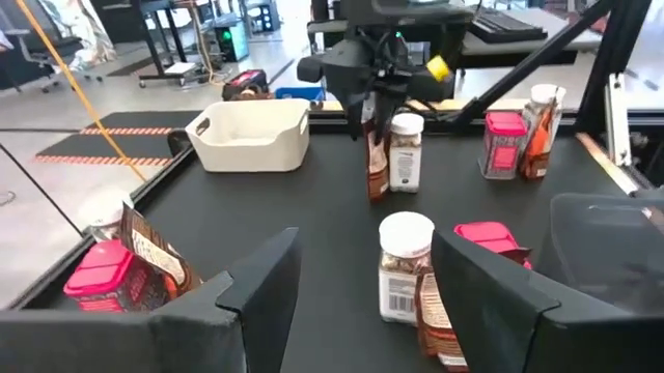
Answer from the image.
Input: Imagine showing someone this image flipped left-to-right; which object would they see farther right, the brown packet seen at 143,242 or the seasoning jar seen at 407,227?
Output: the brown packet
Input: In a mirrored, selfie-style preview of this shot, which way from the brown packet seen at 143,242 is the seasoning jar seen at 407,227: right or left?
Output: left
